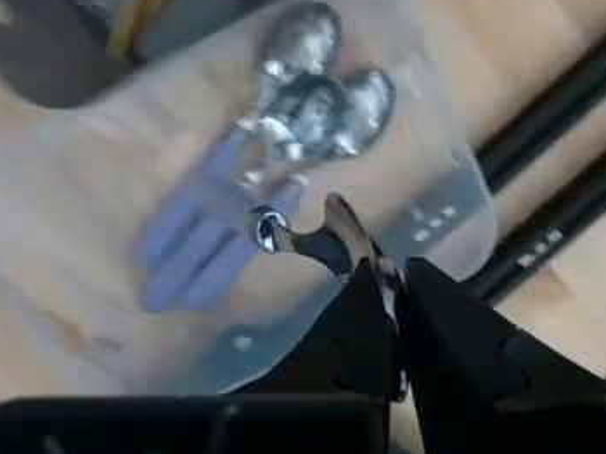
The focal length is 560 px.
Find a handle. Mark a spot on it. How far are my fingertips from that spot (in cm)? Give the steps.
Where the fingertips would meet: pixel (404, 278), depth ≈ 10.9 cm
Handle: pixel (179, 212), depth ≈ 30.1 cm
Ahead = object depth − fingertip depth = 30.1 − 10.9 = 19.2 cm
Right of the fingertips ≈ -10.2 cm
Down from the fingertips ≈ -0.3 cm
Distance = √(ahead² + right² + down²) = √(19.2² + (-10.2)² + (-0.3)²) = 21.7 cm
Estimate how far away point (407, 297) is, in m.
0.096
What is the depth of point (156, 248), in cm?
30.6
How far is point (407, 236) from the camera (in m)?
0.311
